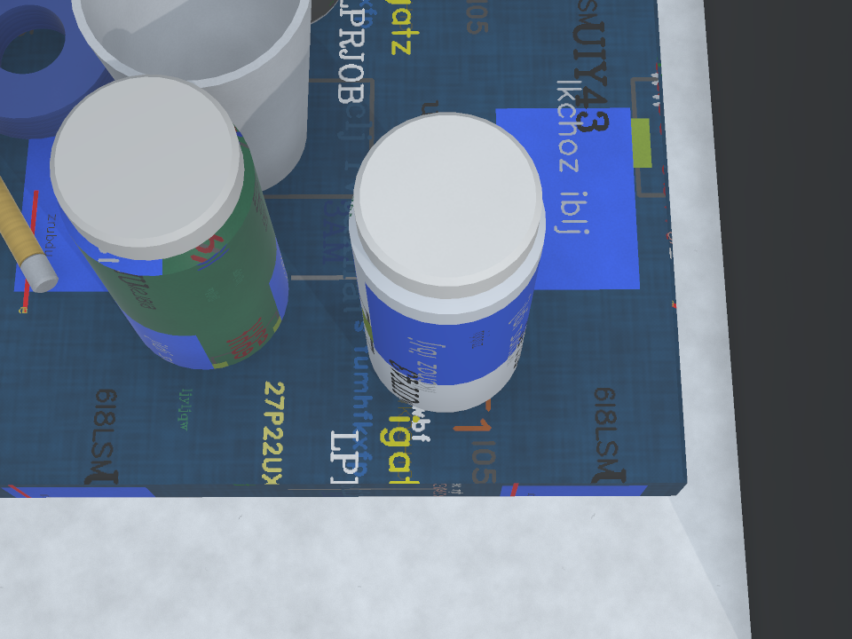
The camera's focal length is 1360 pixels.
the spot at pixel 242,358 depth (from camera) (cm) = 52.2
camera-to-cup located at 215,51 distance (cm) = 54.9
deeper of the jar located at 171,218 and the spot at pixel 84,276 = spot at pixel 84,276
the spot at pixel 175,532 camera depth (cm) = 141.9
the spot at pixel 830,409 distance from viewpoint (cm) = 110.4
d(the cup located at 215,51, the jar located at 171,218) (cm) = 16.2
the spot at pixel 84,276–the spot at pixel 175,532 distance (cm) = 91.8
